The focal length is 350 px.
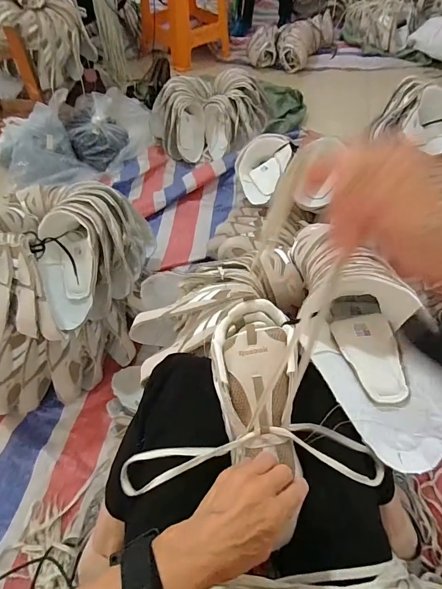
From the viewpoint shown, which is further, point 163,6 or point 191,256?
point 163,6

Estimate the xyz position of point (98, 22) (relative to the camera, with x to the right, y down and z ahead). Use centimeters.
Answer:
(-49.8, -110.7, 140.9)

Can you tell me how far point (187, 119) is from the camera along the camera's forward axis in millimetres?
1259

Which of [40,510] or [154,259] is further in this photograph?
[154,259]

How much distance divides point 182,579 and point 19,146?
1233 mm

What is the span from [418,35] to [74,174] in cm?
180.8

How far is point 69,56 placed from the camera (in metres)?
1.267

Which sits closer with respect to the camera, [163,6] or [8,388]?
[8,388]

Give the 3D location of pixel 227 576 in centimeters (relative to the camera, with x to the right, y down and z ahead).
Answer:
(0.5, 22.3, 27.4)

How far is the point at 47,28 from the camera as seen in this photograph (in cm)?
115.0

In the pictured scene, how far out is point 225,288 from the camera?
0.624m

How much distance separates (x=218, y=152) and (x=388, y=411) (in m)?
1.123

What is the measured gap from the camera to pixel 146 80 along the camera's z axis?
149.7 cm

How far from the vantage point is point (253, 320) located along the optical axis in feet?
1.536

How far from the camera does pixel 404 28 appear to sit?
1794mm

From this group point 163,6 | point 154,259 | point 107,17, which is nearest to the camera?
point 154,259

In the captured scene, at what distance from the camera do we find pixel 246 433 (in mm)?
391

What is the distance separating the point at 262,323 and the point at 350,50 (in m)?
2.082

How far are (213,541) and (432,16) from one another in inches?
96.34

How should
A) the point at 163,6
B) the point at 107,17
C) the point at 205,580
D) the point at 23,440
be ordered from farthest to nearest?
the point at 163,6 → the point at 107,17 → the point at 23,440 → the point at 205,580

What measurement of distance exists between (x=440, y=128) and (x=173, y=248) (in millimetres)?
749

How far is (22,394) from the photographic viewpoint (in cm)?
71.1

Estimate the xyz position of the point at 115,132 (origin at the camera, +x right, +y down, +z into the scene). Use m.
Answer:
(-0.386, -0.592, 1.267)
